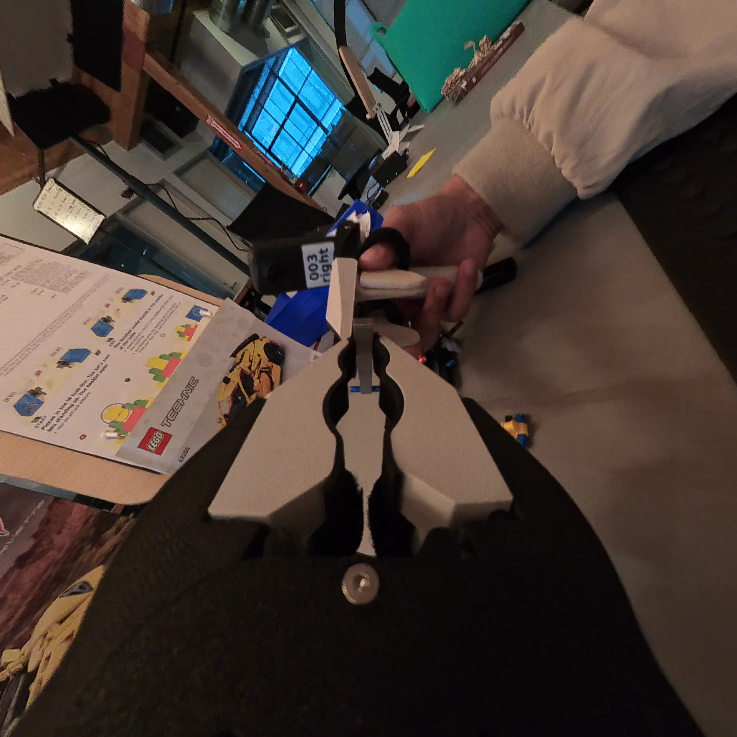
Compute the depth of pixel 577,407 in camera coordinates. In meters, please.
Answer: Depth: 0.187 meters.
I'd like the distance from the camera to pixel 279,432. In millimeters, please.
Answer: It's about 83 millimeters away.
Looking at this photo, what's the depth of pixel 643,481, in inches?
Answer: 5.8 inches.
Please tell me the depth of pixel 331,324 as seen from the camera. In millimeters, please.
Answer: It's 167 millimeters away.
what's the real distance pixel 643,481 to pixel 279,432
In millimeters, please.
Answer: It's about 171 millimeters.
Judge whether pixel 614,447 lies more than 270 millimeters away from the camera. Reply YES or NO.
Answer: NO.
